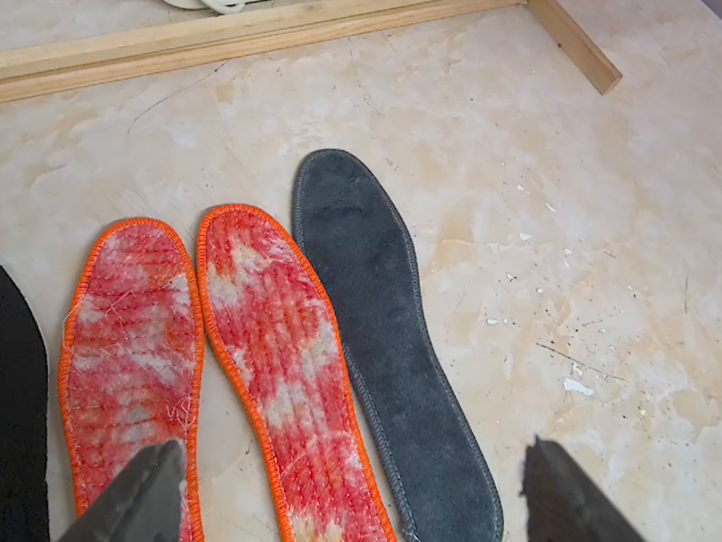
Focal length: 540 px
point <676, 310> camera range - 431 millimetres
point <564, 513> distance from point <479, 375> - 284 millimetres
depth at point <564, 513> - 84 millimetres
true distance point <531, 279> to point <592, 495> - 330 millimetres
